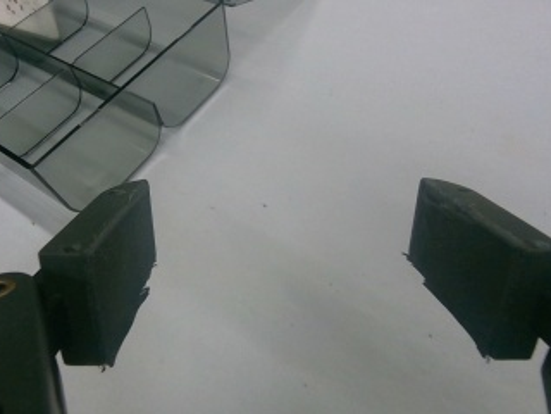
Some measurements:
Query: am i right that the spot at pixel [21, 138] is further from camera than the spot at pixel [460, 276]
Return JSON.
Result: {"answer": true}
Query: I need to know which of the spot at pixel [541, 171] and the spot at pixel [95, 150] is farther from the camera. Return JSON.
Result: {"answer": "spot at pixel [541, 171]"}
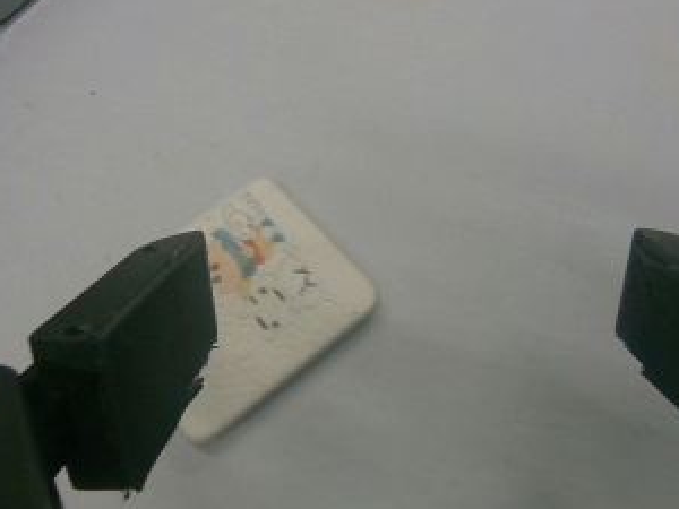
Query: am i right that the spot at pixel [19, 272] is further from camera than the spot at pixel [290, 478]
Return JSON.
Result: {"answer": true}
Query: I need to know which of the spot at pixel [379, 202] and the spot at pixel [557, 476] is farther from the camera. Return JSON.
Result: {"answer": "spot at pixel [379, 202]"}
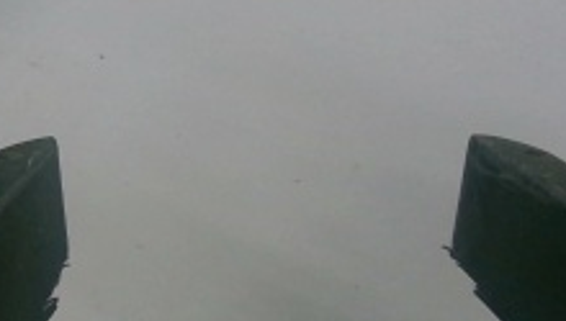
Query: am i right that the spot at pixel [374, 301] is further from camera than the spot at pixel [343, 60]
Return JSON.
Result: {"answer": false}
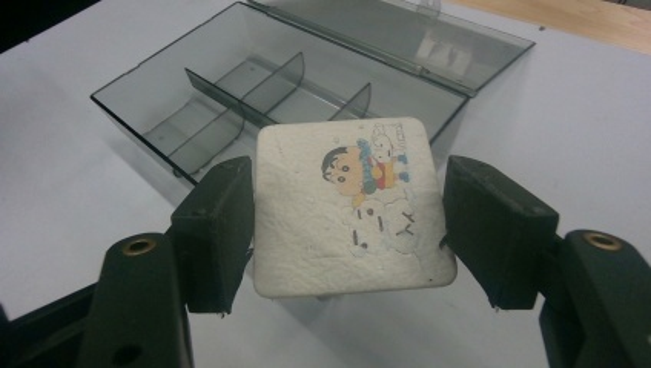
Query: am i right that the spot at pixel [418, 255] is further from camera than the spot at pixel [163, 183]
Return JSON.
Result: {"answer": false}
